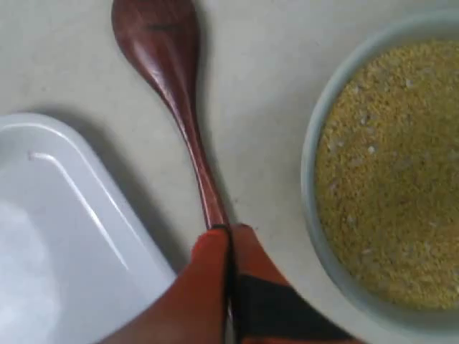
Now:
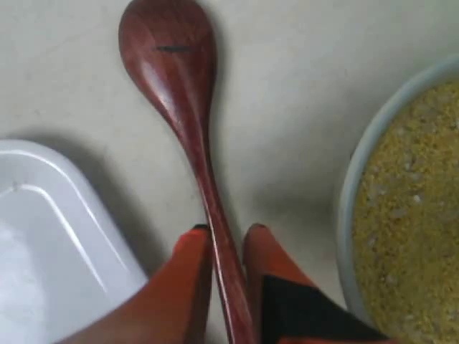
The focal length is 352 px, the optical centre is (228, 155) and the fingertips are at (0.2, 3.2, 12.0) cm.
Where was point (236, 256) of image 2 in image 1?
[223, 212]
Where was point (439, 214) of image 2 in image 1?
[393, 163]
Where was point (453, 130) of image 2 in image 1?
[403, 88]
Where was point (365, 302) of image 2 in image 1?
[328, 239]
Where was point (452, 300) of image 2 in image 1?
[408, 240]
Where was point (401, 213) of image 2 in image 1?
[358, 163]
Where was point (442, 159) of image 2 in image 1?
[393, 114]
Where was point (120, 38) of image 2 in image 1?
[112, 18]
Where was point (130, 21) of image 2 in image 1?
[122, 3]
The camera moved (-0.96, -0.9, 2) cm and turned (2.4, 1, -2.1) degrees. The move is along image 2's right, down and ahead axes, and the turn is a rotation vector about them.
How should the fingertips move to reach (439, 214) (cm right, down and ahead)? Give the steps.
Same point in image 1: (393, 163)
Lens distortion: small
With the camera's turn undone = (393, 163) rotated by (-2.4, -1, 2.1) degrees = (385, 184)
Parallax in x = 385 - 439 = -54 px
Pixels from centre = 385 - 228 = 157 px
Depth = (focal length · move right - pixels from centre · move ahead) / parallax = (352 · (-0.96) - 157 · 2) / (-54) = (-337.92 - 314) / (-54) = -651.92 / (-54) = 12.1 cm
Right of the camera = (x - centre x) · depth / focal length = (439 - 228) · 12.1 / 352 = 7.3 cm
Down from the camera = (y - centre y) · depth / focal length = (214 - 155) · 12.1 / 352 = 2.0 cm
From the fingertips = (right, down, depth) - fingertips = (7.3, 2.0, 12.1) - (0.2, 3.2, 12.0) = (7.1, -1.2, 0.1) cm
Would closing now pinch that exact spot? no
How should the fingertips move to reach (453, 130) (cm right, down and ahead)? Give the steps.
Same point in image 1: (403, 88)
Lens distortion: small
With the camera's turn undone = (403, 88) rotated by (-2.4, -1, 2.1) degrees = (396, 110)
Parallax in x = 396 - 453 = -57 px
Pixels from centre = 396 - 228 = 168 px
Depth = (focal length · move right - pixels from centre · move ahead) / parallax = (352 · (-0.96) - 168 · 2) / (-57) = (-337.92 - 336) / (-57) = -673.92 / (-57) = 11.8 cm
Right of the camera ≈ 7.4 cm
Down from the camera ≈ -0.9 cm
From the fingertips = (right, down, depth) - fingertips = (7.4, -0.9, 11.8) - (0.2, 3.2, 12.0) = (7.2, -4.1, -0.2) cm
Would closing now pinch that exact spot? no
